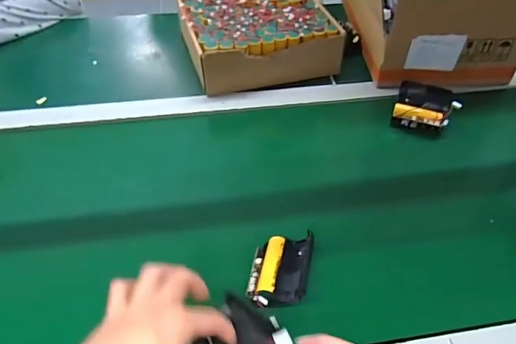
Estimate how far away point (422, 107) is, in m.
0.64
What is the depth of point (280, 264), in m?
0.44
